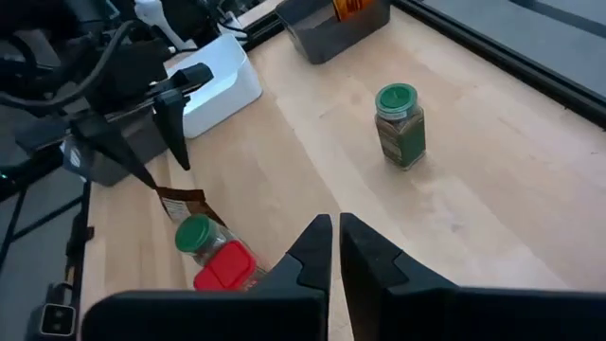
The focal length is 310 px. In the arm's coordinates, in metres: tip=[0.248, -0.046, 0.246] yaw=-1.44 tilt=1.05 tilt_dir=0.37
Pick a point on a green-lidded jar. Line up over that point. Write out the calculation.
Green-lidded jar: pixel (399, 117)
Going straight down, the gripper lands at: (411, 336)
Error right in the image ≈ 0.034 m (as if seen from straight overhead; perspective puts the point's pixel left of the landing spot)
Error up in the image ≈ 0.189 m
Image right, in the arm's axes = (cos(yaw), sin(yaw)) = (cos(-1.44), sin(-1.44)) = (0.130, -0.991)
Image up, in the arm's axes = (-sin(yaw), cos(yaw)) = (0.991, 0.130)
Move = error right × image right + error up × image up = 0.034 × (0.130, -0.991) + 0.189 × (0.991, 0.130) = (0.192, -0.009) m
Goal = tip + move = (0.248, -0.046) + (0.192, -0.009) = (0.440, -0.055) m
Length of the move = √(0.192² + (-0.009)²) = 0.192 m
Already lined up (within 0.02 m)? 0.192 ≥ 0.02, so no
